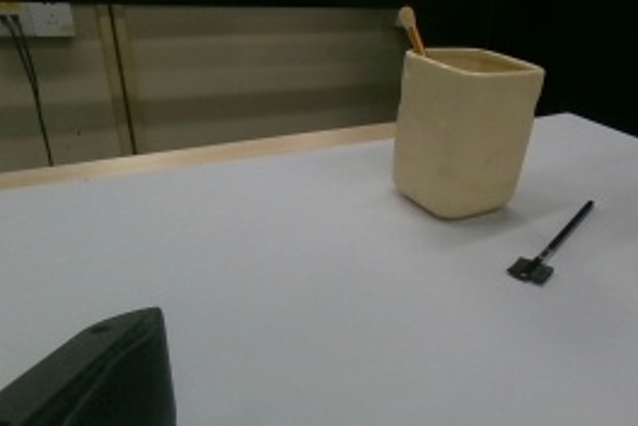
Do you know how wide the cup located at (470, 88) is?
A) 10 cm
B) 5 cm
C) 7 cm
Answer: A
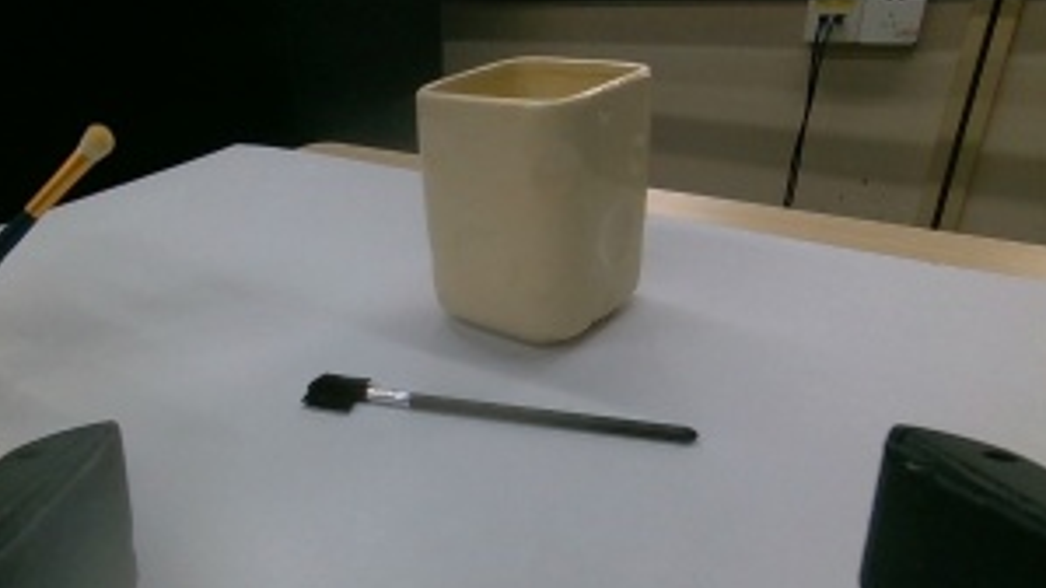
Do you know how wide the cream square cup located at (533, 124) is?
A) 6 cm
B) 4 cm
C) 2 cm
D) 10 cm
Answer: D
